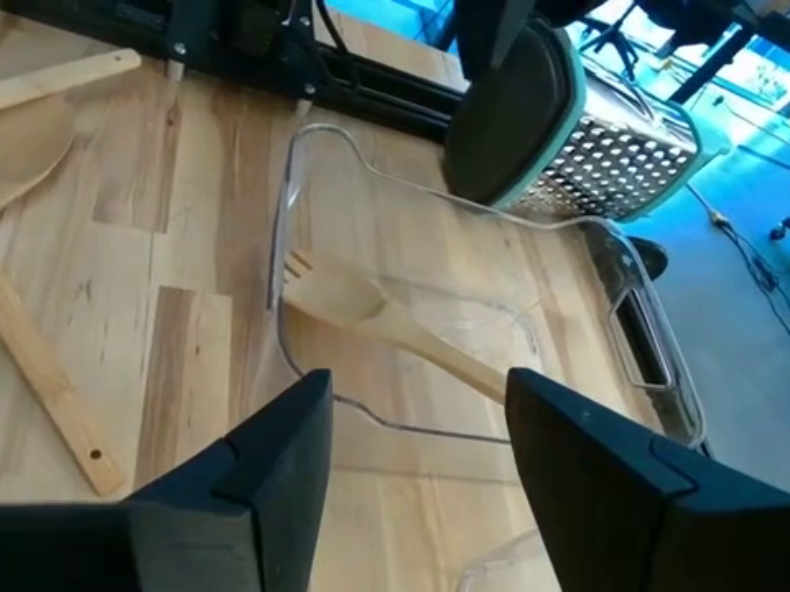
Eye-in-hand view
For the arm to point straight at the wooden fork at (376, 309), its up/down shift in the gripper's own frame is 7.2 cm down.
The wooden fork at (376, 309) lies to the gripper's left.
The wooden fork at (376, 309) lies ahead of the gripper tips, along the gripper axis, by 21.7 cm.
